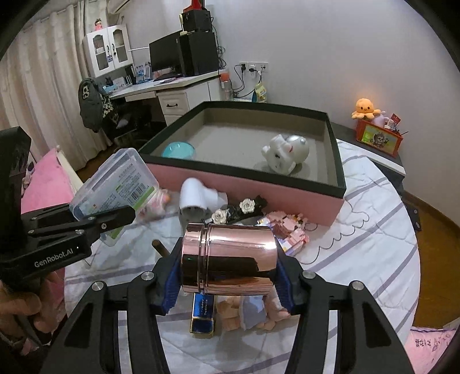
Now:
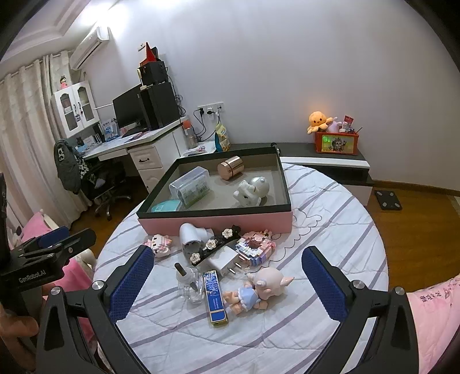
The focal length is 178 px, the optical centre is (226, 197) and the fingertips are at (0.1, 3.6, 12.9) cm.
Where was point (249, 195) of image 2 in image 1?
[282, 155]
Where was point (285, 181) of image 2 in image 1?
[338, 153]
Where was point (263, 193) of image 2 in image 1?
[300, 158]
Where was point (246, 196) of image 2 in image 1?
[278, 154]
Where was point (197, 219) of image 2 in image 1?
[209, 176]
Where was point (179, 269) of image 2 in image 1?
[159, 249]
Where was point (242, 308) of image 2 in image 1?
[239, 325]
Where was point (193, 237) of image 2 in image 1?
[197, 201]
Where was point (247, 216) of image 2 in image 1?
[279, 188]
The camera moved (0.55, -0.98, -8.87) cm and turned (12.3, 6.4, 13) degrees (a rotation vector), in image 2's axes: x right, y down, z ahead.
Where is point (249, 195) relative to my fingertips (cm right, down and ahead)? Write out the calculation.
In image 1: (282, 155)
Lens distortion: too large to triangulate
Depth by eye ≈ 31.6 cm
Right of the camera = (x − centre x) × depth / focal length = (249 − 226) × 31.6 / 178 = 4.1 cm
Down from the camera = (y − centre y) × depth / focal length = (195 − 197) × 31.6 / 178 = -0.4 cm
Offset = (right, down, depth) − fingertips = (4.1, -0.4, 31.6) − (0.1, 3.6, 12.9) = (4.0, -4.0, 18.7) cm
Between the fingers? no
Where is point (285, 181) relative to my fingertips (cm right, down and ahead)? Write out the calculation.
In image 1: (338, 153)
Lens distortion: too large to triangulate
Depth by eye ≈ 30.2 cm
Right of the camera ≈ 10.4 cm
Down from the camera ≈ -2.8 cm
Offset = (right, down, depth) − fingertips = (10.4, -2.8, 30.2) − (0.1, 3.6, 12.9) = (10.3, -6.4, 17.3) cm
Between the fingers? no
